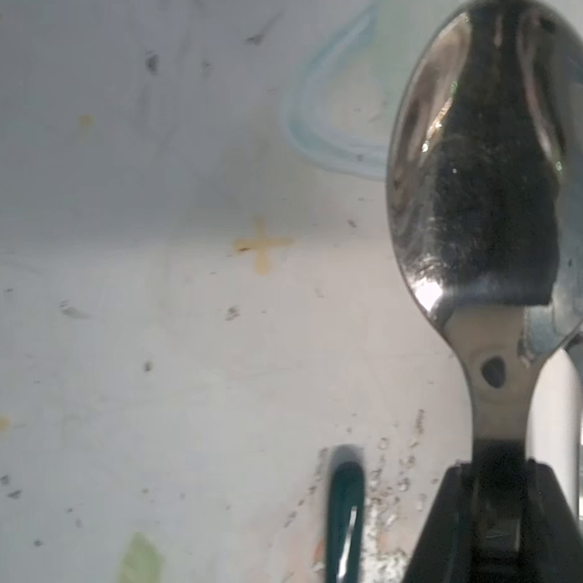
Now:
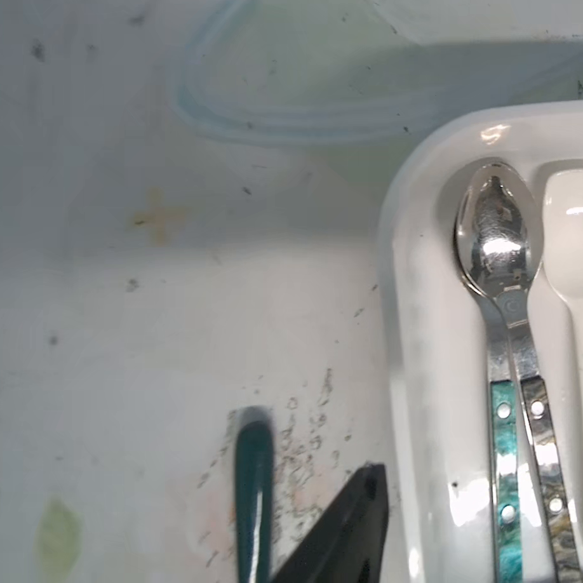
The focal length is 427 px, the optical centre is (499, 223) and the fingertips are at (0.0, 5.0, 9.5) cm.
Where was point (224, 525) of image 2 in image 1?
[308, 566]
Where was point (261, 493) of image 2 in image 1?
[351, 536]
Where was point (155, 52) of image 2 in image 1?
[269, 74]
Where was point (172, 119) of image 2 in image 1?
[282, 145]
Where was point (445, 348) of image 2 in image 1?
[544, 405]
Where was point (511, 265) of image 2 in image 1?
out of view
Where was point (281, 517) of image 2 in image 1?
[365, 559]
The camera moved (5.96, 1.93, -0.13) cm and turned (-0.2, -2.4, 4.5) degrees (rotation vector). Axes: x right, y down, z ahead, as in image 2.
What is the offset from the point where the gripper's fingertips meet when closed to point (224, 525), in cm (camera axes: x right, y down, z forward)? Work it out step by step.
In image 1: (308, 566)
Lens distortion: small
Without the rotation = (308, 566) rotated by (0.2, 2.4, -4.5) degrees = (356, 571)
Shift in x = 356 - 224 = 132 px
Pixels from centre = 356 - 499 = -143 px
Depth = (focal length * move right - pixels from centre * move ahead) / shift = (427 * 5.96 - (-143) * (-0.13)) / 132 = (2544.92 - 18.59) / 132 = 2526.33 / 132 = 19.1 cm
Right of the camera ~ -12.3 cm
Down from the camera ~ 12.6 cm
From the fingertips = (right, down, depth) - fingertips = (-12.3, 12.6, 19.1) - (0.0, 5.0, 9.5) = (-12.3, 7.6, 9.6) cm
Would the fingertips close on that exact spot? no
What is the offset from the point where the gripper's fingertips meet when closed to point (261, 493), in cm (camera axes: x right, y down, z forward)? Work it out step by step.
In image 1: (351, 536)
Lens distortion: small
Without the rotation = (351, 536) rotated by (0.2, 2.4, -4.5) degrees = (396, 540)
Shift in x = 396 - 261 = 135 px
Pixels from centre = 396 - 499 = -103 px
Depth = (focal length * move right - pixels from centre * move ahead) / shift = (427 * 5.96 - (-103) * (-0.13)) / 135 = (2544.92 - 13.39) / 135 = 2531.53 / 135 = 18.8 cm
Right of the camera ~ -10.5 cm
Down from the camera ~ 11.1 cm
From the fingertips = (right, down, depth) - fingertips = (-10.5, 11.1, 18.8) - (0.0, 5.0, 9.5) = (-10.5, 6.1, 9.3) cm
Would the fingertips close on that exact spot? no
